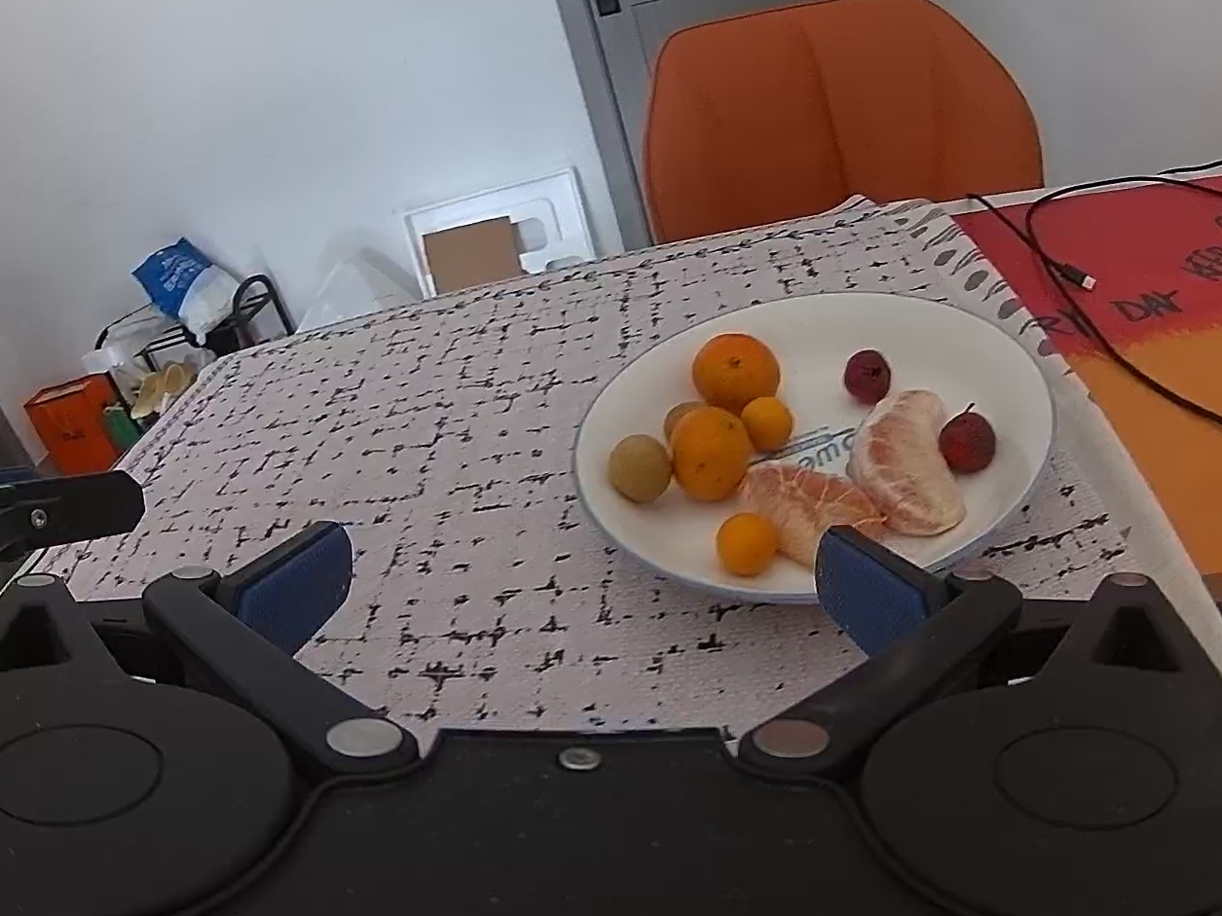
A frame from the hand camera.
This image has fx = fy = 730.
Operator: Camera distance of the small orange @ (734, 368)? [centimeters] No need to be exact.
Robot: Roughly 34 cm.
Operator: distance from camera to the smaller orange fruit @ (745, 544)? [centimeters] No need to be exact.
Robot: The depth is 26 cm.
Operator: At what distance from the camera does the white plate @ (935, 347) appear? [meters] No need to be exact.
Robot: 0.32 m.
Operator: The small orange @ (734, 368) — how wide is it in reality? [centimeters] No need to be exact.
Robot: Just about 4 cm.
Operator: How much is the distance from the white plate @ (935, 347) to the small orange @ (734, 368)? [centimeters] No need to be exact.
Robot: Approximately 10 cm.
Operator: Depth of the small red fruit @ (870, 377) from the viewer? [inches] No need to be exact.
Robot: Roughly 13 in from the viewpoint.
